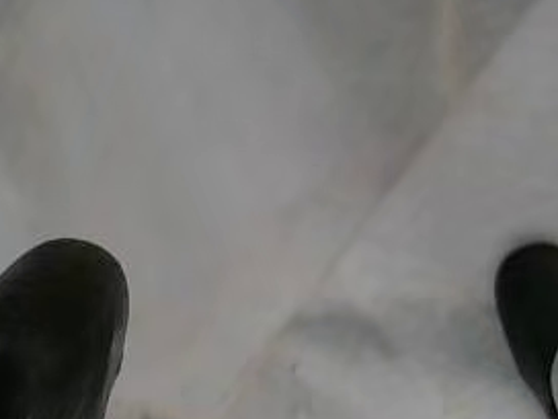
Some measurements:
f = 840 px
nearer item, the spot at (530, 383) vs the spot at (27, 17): The spot at (530, 383).
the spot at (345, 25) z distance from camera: 64.1 centimetres.
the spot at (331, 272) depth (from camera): 64.7 centimetres.
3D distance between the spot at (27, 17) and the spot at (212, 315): 28.9 centimetres.
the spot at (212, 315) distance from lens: 67.0 centimetres.
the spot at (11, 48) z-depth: 71.1 centimetres.
